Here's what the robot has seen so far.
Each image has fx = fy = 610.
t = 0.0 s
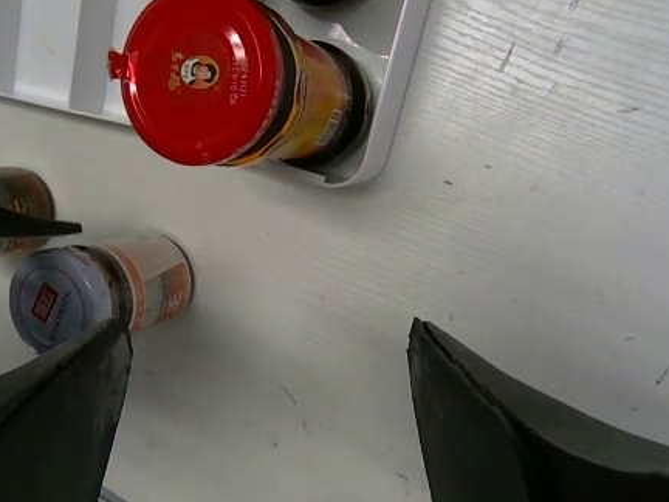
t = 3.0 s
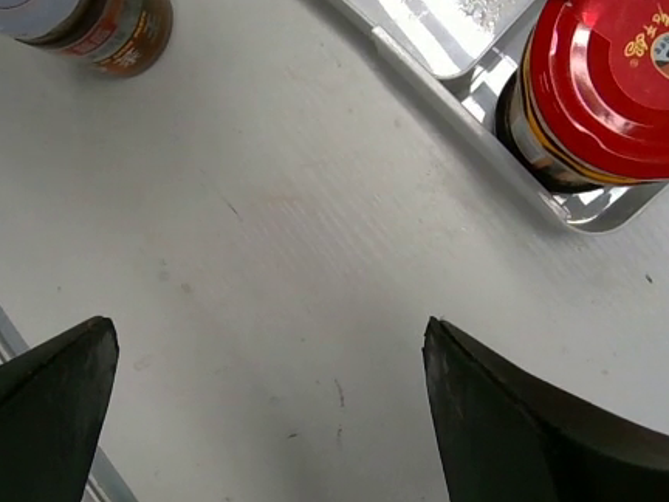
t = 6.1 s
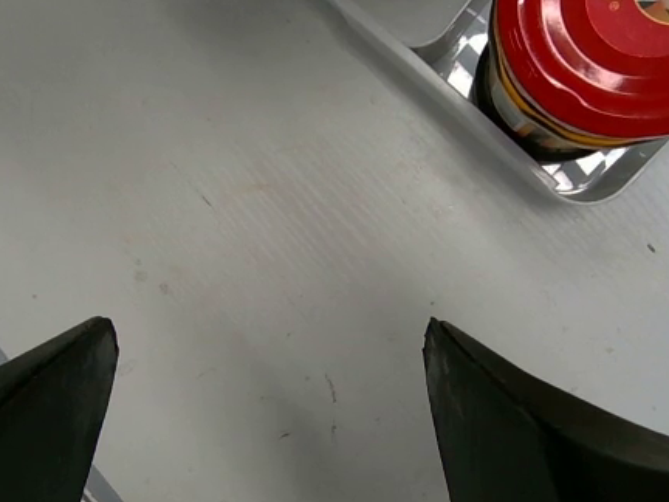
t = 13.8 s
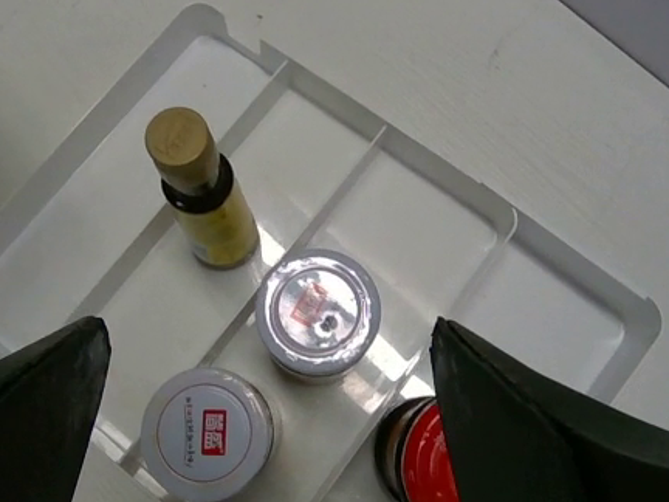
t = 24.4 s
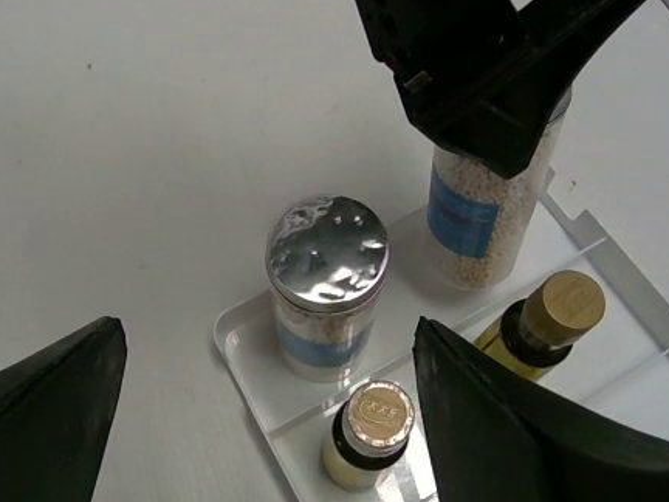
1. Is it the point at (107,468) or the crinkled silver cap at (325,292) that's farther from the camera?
The point at (107,468).
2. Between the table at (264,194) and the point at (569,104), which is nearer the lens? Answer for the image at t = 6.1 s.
The point at (569,104).
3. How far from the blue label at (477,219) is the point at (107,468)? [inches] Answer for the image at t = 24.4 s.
10.9 in.
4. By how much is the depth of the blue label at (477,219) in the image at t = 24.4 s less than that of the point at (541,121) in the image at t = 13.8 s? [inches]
3.6 in.
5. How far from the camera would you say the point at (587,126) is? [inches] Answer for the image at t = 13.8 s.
17.1 in.
